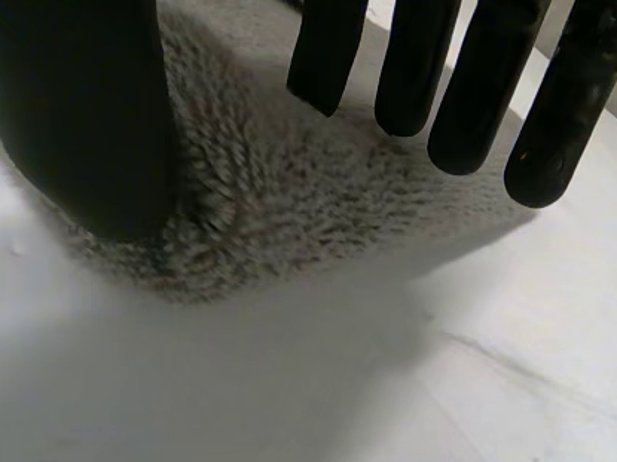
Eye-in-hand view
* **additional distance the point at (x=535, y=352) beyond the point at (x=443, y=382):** 33 mm
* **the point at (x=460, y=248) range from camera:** 217 mm
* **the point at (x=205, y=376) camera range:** 130 mm
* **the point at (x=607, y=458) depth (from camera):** 176 mm
